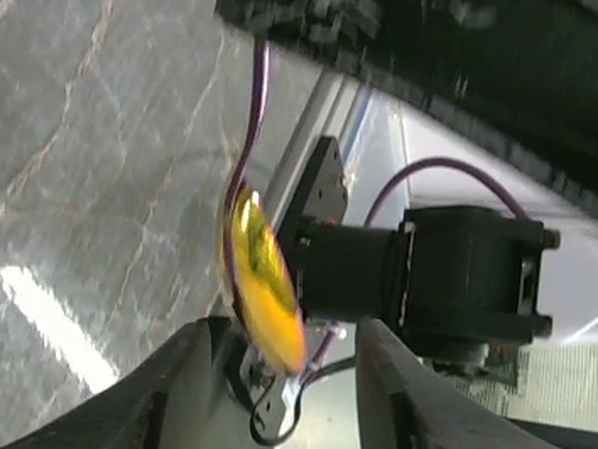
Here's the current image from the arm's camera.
line length the spot at pixel column 53, row 389 to the spot at pixel column 512, row 343 (metres): 0.233
line length the spot at pixel column 86, row 329 to the spot at pixel column 320, row 427 (metres): 0.325
line length the spot at pixel column 320, row 48 to the spot at pixel column 534, row 54 (metres): 0.029
more distant: the spot at pixel column 320, row 427 or the spot at pixel column 512, row 343: spot at pixel column 320, row 427
the spot at pixel column 382, row 395 camera distance (metres): 0.101
the spot at pixel column 86, row 329 distance from lens (metres): 0.241
